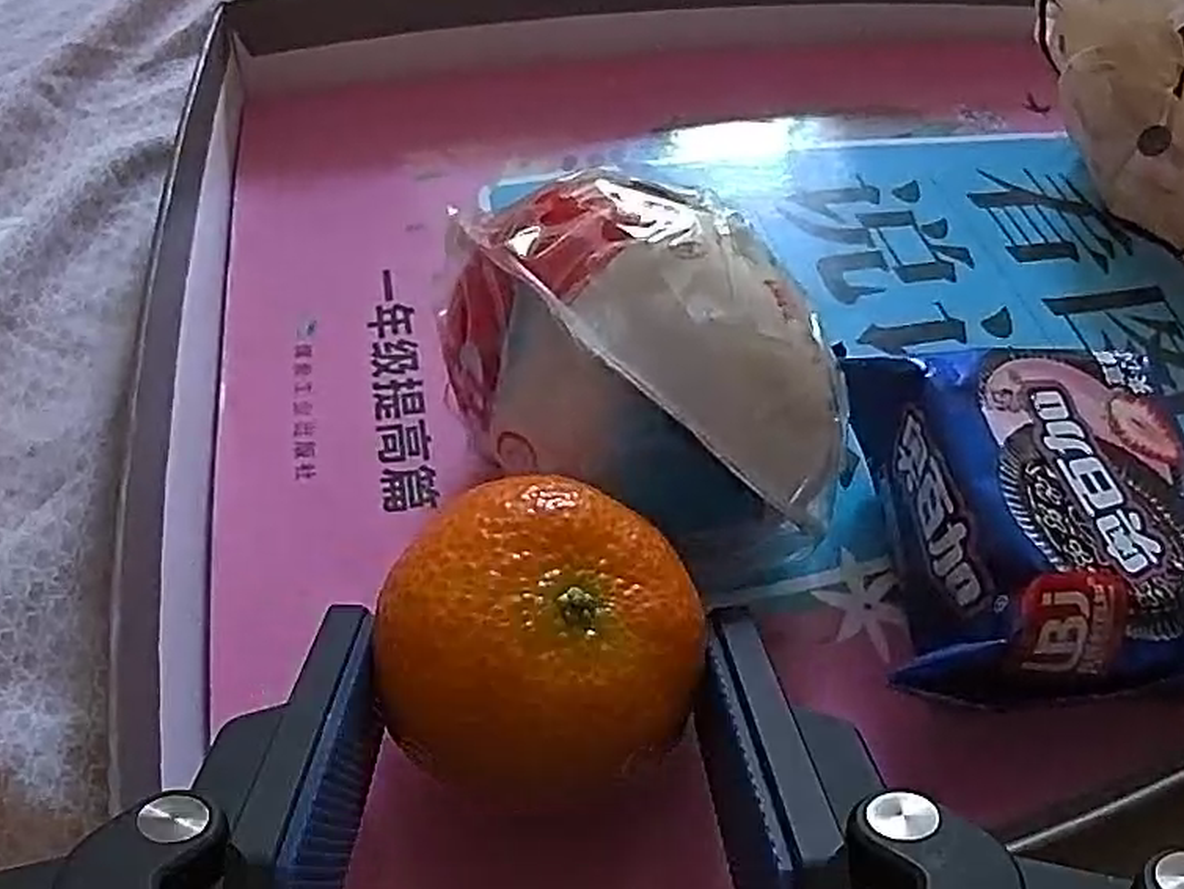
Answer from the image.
Would turning the camera to the right make the pink tray at (184, 281) drift toward the edge of the frame? -> yes
Between the blue cookie pack and the image centre, which has the larger pixel x-coordinate, the object or the centre? -> the object
If the blue cookie pack gets towed away from the middle of the image, which side goes last, left or right? -> left
If you push the crumpled plastic bag at (1178, 124) toward the centre of the photo, on which side of it are you, left or right? -> right
Treating the picture as a map oriented with south at the top, which is further south: the orange mandarin at (542, 603) or the white wrapped bun? -> the white wrapped bun
